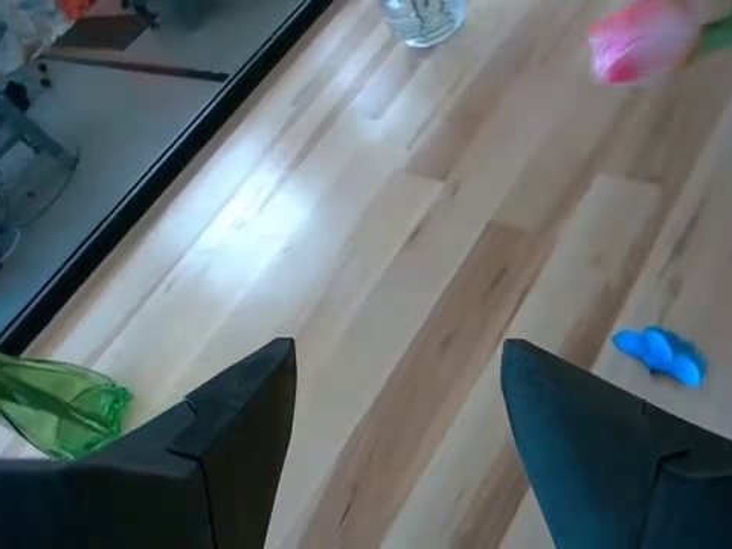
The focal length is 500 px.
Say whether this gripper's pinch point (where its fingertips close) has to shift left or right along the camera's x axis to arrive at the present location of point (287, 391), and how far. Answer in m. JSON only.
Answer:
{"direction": "left", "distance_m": 0.024}

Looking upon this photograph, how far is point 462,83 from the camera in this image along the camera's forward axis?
38.5 centimetres

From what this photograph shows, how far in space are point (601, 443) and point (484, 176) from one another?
0.270 m

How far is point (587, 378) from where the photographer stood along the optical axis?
0.085 m

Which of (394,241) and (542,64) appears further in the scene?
(542,64)

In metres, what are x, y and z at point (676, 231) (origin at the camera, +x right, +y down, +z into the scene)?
(0.157, -0.022, 0.251)

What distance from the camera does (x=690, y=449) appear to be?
6.2cm

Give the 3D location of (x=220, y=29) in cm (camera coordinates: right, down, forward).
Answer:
(-91.3, -153.4, 308.0)

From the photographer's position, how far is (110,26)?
13.348 ft

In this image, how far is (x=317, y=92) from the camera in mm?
463

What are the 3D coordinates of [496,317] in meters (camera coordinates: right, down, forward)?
(0.069, 0.023, 0.265)

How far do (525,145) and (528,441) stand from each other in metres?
0.268

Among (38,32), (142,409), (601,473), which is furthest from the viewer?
(38,32)

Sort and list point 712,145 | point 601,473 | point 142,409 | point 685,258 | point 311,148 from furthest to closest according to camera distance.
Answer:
point 311,148 → point 142,409 → point 712,145 → point 685,258 → point 601,473

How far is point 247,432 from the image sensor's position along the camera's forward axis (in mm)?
72

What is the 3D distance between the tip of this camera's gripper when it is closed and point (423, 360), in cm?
16.2

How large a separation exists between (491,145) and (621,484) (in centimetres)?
29.7

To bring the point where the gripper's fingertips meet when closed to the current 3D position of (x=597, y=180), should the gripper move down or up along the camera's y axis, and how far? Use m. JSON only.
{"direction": "up", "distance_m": 0.074}

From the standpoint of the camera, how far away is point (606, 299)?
0.246 m

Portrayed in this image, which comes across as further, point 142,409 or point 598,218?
point 142,409

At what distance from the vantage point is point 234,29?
2.987 meters

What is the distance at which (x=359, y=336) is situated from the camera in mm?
294

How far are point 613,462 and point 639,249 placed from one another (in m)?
0.216

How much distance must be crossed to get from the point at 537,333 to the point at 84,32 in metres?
5.216

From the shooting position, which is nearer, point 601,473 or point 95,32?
point 601,473

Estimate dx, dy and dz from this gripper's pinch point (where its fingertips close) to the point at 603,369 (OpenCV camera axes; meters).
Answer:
(0.101, 0.024, 0.119)
